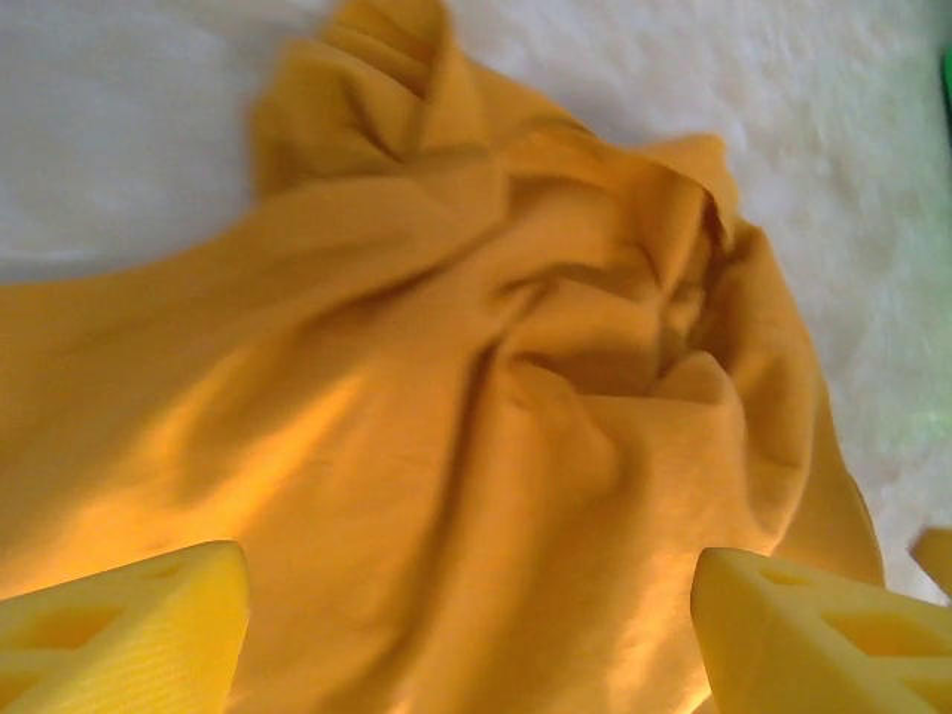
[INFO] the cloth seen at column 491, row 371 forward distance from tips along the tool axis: 11.0 cm.
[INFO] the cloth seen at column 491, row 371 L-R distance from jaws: 0.7 cm right.
